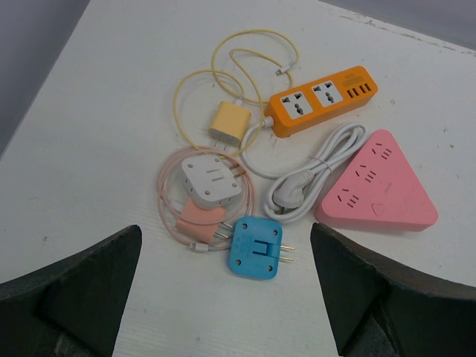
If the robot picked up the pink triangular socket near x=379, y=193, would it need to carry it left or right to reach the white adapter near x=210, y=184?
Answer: Left.
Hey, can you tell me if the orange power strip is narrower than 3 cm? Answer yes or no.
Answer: No.
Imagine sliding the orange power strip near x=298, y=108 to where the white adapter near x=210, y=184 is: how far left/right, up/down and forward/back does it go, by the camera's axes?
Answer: Left: 10.5 cm / down: 9.6 cm / back: 5.6 cm.
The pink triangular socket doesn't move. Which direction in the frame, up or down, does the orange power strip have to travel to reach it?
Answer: Down.
